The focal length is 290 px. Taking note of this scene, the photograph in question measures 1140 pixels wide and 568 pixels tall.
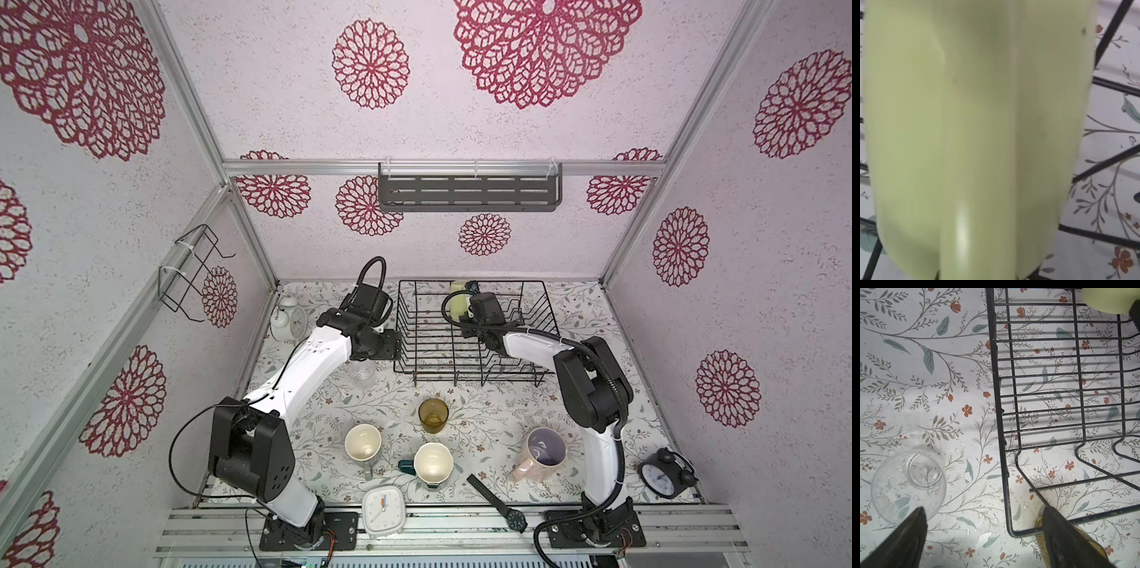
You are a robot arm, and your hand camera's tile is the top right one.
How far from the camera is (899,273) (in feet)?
0.538

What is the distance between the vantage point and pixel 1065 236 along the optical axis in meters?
0.186

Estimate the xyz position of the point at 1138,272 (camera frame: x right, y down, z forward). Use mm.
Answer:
(81, 73, 184)

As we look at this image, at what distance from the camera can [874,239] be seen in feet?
0.553

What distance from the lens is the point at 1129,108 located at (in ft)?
0.751

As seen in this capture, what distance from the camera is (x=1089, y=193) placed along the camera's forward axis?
0.651 feet

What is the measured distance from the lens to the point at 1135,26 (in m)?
0.264

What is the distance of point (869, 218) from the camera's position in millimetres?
172

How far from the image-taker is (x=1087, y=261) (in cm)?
18.2

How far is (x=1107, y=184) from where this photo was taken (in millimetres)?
203
